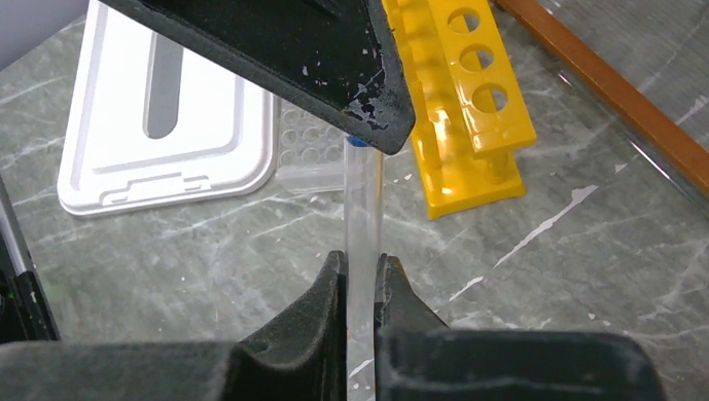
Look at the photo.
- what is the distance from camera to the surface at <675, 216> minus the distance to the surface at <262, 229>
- That's about -7.9 cm.
